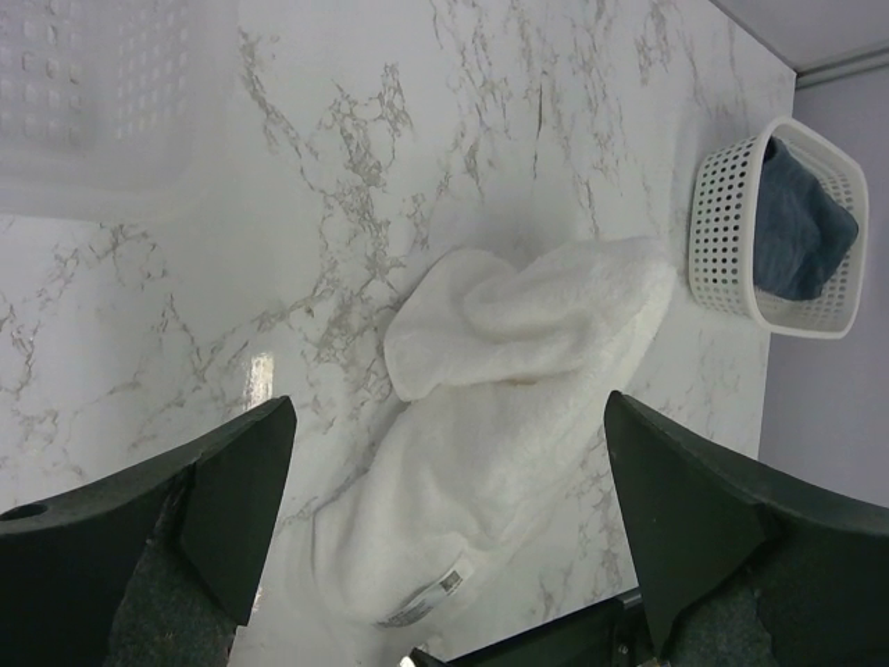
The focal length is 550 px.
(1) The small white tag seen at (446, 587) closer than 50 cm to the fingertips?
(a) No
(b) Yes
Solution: (b)
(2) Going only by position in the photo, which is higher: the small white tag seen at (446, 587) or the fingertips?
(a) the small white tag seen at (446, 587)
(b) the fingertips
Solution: (b)
